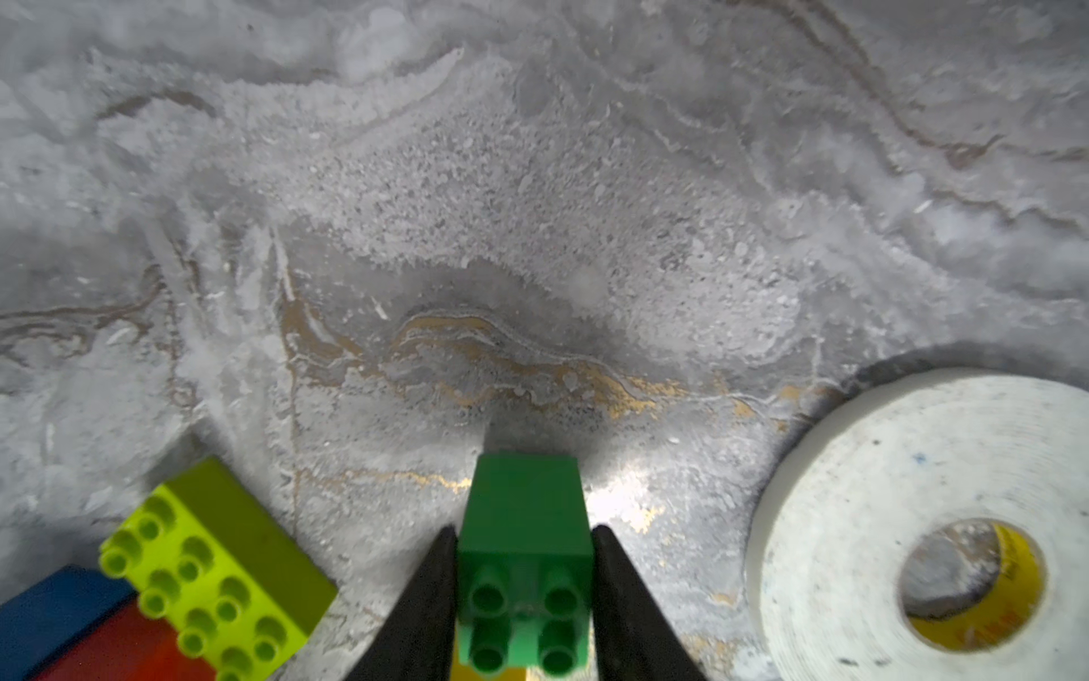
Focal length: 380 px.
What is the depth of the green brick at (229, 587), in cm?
11.2
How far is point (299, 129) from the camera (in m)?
0.118
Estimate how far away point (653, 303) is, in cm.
11.9
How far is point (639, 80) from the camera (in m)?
0.111
